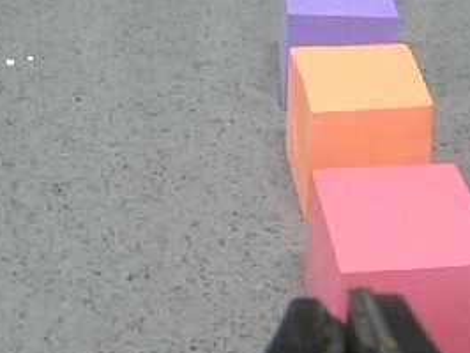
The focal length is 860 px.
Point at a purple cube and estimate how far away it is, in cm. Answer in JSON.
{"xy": [334, 6], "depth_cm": 47.0}
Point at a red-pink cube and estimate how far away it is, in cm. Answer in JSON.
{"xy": [394, 230], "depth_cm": 31.5}
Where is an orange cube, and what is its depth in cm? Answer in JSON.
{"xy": [363, 108], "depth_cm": 38.1}
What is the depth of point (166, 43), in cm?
54.4
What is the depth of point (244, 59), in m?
0.535
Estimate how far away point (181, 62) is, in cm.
52.5
